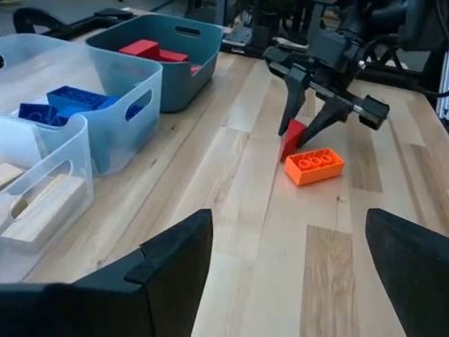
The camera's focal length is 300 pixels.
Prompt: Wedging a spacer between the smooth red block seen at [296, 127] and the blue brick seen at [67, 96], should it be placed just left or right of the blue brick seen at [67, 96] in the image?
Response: right

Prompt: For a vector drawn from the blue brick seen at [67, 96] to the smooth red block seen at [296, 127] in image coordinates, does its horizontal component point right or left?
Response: right

